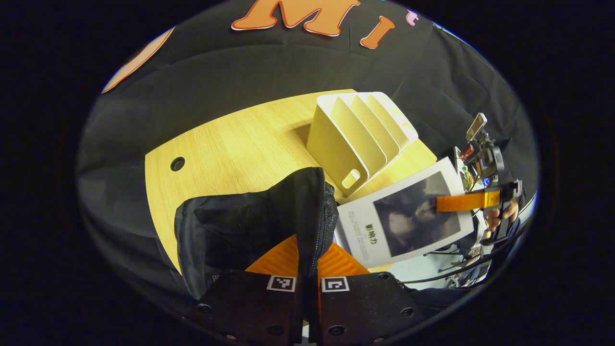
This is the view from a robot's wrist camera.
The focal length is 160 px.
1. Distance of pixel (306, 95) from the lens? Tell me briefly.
The estimated depth of pixel (306, 95) from the camera is 67.8cm.
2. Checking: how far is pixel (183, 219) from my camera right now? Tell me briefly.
Pixel (183, 219) has a depth from the camera of 25.4cm.
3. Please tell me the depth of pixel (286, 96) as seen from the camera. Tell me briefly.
Measured from the camera, pixel (286, 96) is 60.5cm away.
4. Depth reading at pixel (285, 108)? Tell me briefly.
The camera is separated from pixel (285, 108) by 59.8cm.
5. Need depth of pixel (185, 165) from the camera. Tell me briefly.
The camera's distance to pixel (185, 165) comes out to 38.9cm.
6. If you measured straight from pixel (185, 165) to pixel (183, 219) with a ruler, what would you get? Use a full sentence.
The actual distance between pixel (185, 165) and pixel (183, 219) is close to 23.5cm.
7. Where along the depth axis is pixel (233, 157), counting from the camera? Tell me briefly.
Pixel (233, 157) appears at a camera distance of 43.5cm.
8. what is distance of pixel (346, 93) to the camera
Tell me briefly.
Pixel (346, 93) sits 38.2cm from the camera.
